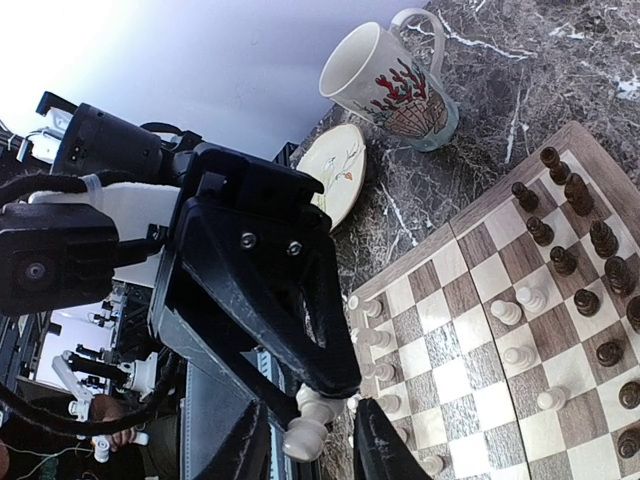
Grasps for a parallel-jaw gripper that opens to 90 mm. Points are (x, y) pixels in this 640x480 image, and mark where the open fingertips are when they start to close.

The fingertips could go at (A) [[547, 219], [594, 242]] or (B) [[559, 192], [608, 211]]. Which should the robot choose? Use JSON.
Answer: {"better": "B", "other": "slips"}

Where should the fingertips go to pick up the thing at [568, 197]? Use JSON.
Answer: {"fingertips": [[561, 204], [602, 197]]}

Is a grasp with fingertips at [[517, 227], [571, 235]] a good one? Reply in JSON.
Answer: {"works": true}

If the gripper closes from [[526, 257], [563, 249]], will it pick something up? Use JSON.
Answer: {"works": false, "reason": "slips"}

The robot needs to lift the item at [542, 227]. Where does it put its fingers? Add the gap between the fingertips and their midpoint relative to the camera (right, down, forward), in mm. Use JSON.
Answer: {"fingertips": [[528, 251], [556, 216]], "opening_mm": 32, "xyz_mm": [162, -5, 201]}

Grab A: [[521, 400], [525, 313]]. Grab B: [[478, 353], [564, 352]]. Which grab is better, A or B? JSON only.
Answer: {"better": "B", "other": "blocked"}

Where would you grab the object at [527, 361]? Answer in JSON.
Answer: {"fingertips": [[499, 362], [539, 348]]}

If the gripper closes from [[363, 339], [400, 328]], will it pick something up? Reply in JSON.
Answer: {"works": true}

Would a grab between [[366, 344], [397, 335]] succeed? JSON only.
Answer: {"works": true}

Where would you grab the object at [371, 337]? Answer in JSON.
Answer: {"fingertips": [[368, 317], [392, 363]]}

